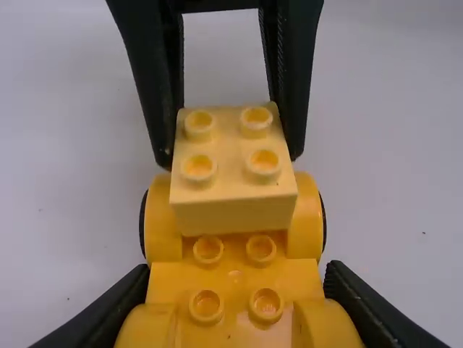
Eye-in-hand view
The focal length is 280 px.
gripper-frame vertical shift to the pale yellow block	Up by 0.044 m.
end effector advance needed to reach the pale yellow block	0.006 m.
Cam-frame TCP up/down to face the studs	Up.
